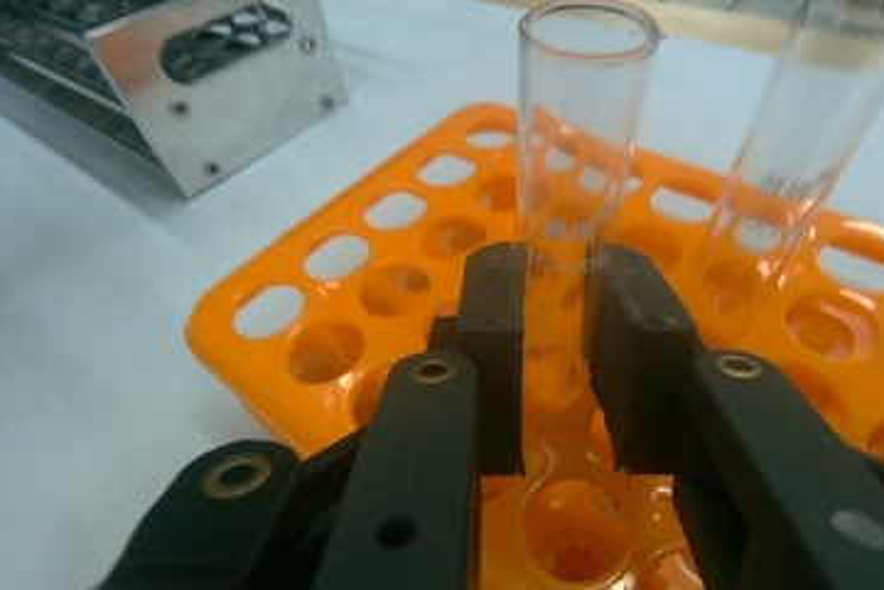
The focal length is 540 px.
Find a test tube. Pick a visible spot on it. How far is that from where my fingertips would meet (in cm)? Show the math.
Where the fingertips would meet: pixel (557, 325), depth ≈ 11.2 cm
Test tube: pixel (853, 40), depth ≈ 6.4 cm
Forward = object depth - fingertip depth = 6.4 - 11.2 = -4.8 cm
Right of the fingertips ≈ 3.2 cm
Down from the fingertips ≈ -3.7 cm
Distance = √(forward² + right² + down²) = √((-4.8)² + 3.2² + (-3.7)²) = 6.9 cm
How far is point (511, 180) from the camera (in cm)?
15.9
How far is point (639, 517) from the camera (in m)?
0.084
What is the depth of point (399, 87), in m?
0.303
